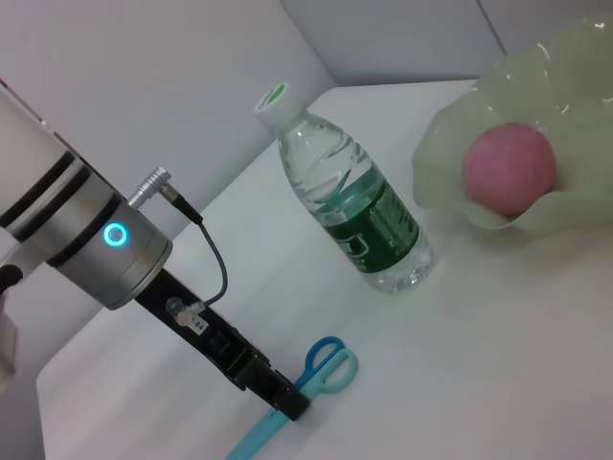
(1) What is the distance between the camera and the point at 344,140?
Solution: 40.1 cm
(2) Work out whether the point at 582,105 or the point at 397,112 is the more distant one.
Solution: The point at 397,112
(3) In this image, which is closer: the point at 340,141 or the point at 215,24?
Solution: The point at 340,141
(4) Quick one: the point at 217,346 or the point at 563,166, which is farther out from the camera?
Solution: The point at 563,166
